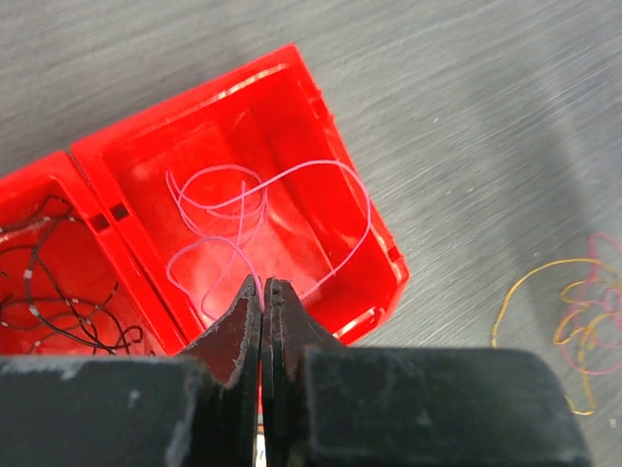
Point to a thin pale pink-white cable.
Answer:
[320,161]

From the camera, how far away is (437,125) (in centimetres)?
34.0

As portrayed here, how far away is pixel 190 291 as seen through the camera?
0.27 metres

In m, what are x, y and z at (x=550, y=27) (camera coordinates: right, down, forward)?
(0.209, -0.180, 0.383)

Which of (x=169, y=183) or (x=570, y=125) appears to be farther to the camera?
(x=570, y=125)

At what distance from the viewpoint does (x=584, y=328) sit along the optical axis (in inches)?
16.14

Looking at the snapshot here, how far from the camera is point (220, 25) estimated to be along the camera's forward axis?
27.2cm

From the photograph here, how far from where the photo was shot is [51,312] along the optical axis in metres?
0.24

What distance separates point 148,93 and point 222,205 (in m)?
0.08

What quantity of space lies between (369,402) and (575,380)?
463 millimetres

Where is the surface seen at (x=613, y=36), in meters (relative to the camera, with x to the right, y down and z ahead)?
(0.281, -0.184, 0.413)

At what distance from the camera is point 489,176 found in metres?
0.36

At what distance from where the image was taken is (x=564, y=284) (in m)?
0.40

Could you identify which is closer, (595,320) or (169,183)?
(169,183)

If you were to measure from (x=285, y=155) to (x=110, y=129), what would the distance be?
0.11m

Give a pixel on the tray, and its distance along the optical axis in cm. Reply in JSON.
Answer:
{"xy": [331, 126], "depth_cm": 21.9}

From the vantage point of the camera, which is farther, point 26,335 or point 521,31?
point 521,31

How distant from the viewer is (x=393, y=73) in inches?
12.73

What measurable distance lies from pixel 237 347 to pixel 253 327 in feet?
0.04
